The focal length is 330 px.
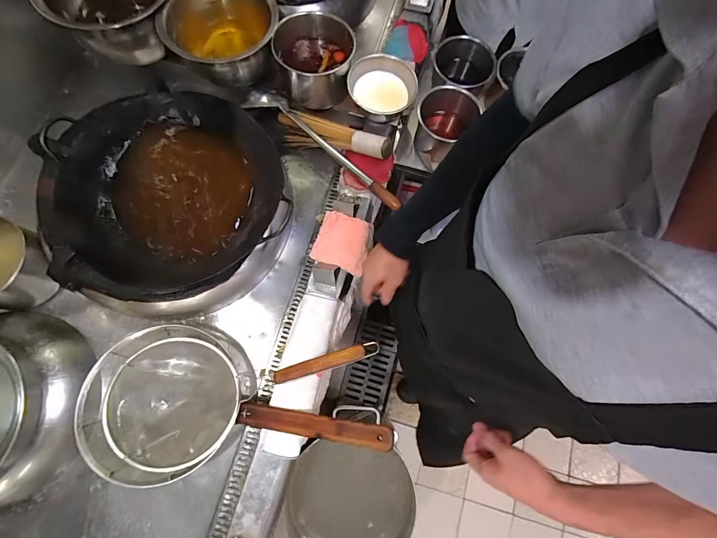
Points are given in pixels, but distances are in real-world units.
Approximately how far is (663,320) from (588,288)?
1.64 inches

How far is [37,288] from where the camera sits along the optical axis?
758 mm

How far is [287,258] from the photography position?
85.6 cm

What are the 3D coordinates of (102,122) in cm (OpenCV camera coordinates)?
(-54.4, -31.2, 70.2)

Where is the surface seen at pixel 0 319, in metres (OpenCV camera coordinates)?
(-0.779, 0.109, 0.721)

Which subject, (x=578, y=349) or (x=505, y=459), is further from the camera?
(x=505, y=459)

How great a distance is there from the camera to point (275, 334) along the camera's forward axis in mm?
799

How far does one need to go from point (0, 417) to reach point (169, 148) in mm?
669

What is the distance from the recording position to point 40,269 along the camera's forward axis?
72.1cm

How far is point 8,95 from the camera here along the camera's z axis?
2.751ft

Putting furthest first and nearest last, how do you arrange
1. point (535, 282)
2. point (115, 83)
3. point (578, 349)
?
point (115, 83), point (535, 282), point (578, 349)

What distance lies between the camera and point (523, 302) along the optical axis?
27.2cm

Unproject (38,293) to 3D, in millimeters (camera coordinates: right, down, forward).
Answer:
(-736, 56, 760)

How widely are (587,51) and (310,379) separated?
0.631m

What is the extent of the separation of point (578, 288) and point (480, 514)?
1.484 m

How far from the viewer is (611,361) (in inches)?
8.30

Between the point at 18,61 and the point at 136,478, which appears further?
the point at 18,61

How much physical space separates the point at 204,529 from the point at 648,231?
2.962 ft

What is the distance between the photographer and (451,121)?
0.830 m

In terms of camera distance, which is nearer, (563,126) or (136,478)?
(563,126)

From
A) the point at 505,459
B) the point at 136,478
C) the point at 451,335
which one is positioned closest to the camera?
the point at 451,335

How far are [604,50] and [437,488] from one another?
5.056ft

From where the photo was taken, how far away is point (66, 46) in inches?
35.19
